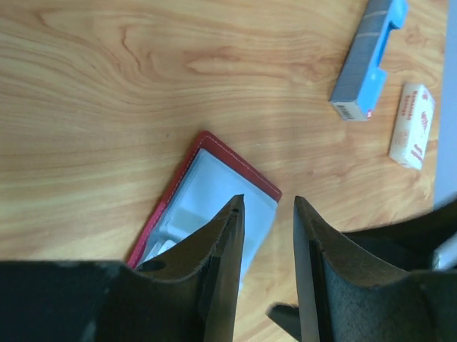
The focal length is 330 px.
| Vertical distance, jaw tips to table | 10 cm |
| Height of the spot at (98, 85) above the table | 0 cm |
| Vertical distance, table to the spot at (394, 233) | 11 cm |
